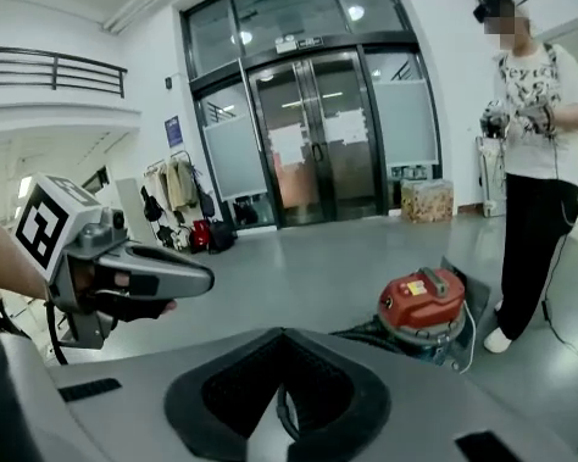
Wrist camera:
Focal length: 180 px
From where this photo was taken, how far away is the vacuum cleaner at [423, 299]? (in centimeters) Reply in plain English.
The estimated depth of the vacuum cleaner at [423, 299] from the camera is 48.7 cm.
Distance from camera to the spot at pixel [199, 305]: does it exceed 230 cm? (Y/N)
N.
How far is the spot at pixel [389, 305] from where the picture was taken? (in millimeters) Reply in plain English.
The distance between the lens and the spot at pixel [389, 305] is 559 mm.
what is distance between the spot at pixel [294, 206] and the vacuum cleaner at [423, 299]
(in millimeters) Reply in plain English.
The distance from the spot at pixel [294, 206] to the vacuum cleaner at [423, 299] is 2503 mm.
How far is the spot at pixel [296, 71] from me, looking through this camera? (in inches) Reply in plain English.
The camera is separated from the spot at pixel [296, 71] by 85.6 in.
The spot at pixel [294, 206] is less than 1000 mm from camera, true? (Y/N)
N.
